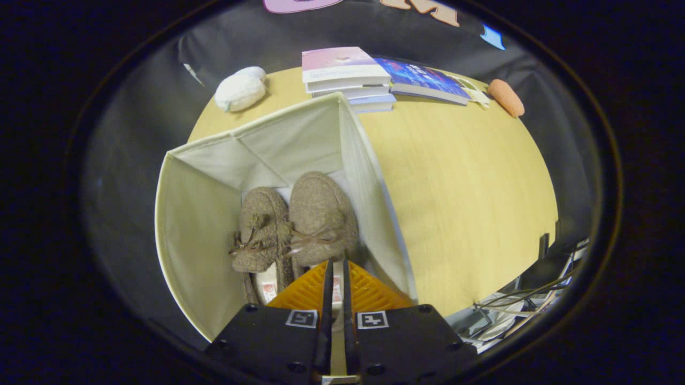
**Question:** What's the distance to the flat blue book at column 423, row 81 from the camera position in inches? Digits only.
**Answer:** 11.4

**Question:** How far back from the lens is the open cream fabric storage box at column 198, row 214 in inches? Digits only.
**Answer:** 5.8

**Question:** For the spot at column 263, row 78 and the spot at column 309, row 160, which is farther from the camera?
**Answer:** spot at column 263, row 78

**Question:** Tell me: the spot at column 217, row 185 or the spot at column 446, row 167, which is nearer the camera?
**Answer:** spot at column 217, row 185

**Question:** The spot at column 425, row 248 vs the spot at column 299, row 323: how much deeper into the scene is the first in inches? Digits only.
**Answer:** 7.8

**Question:** Find the depth of the spot at column 287, row 315. Use inches. Digits only.
**Answer:** 2.4

**Question:** Could you tell me how far apart the flat blue book at column 423, row 81 and the open cream fabric storage box at column 198, row 214 really are in inches? Digits only.
**Answer:** 20.1

